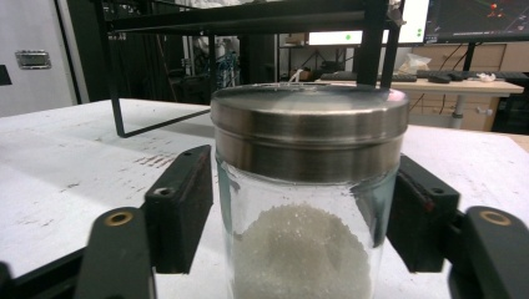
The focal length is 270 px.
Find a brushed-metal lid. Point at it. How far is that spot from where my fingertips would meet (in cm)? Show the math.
Where the fingertips would meet: at (285, 169), depth ~ 11.2 cm
Brushed-metal lid: at (315, 133), depth ~ 4.3 cm
Forward = object depth - fingertip depth = 4.3 - 11.2 = -6.9 cm
Right of the fingertips ~ -0.1 cm
Down from the fingertips ~ -1.1 cm
Total distance = sqrt(forward**2 + right**2 + down**2) = sqrt((-6.9)**2 + (-0.1)**2 + (-1.1)**2) = 7.0 cm
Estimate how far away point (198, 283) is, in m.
0.138
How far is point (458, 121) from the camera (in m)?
1.376
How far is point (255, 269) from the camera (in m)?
0.066
